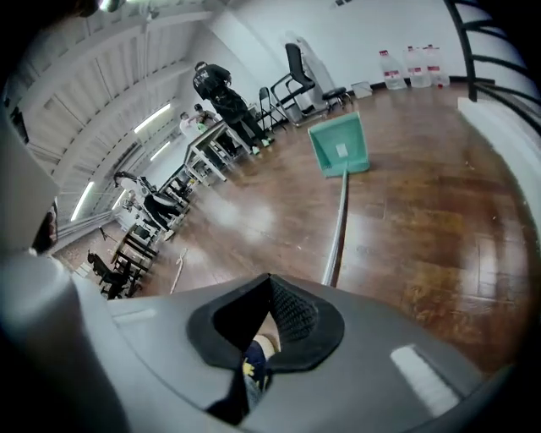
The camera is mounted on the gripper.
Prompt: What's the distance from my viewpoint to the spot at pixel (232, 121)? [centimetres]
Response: about 139.2 cm

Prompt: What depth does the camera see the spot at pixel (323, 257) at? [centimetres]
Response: about 36.2 cm

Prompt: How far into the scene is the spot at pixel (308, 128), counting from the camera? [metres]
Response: about 1.237 m

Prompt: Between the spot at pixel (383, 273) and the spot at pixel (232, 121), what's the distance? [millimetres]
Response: about 1921 mm

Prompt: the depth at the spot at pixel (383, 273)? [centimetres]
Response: about 23.3 cm

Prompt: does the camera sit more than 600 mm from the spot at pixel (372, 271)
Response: no

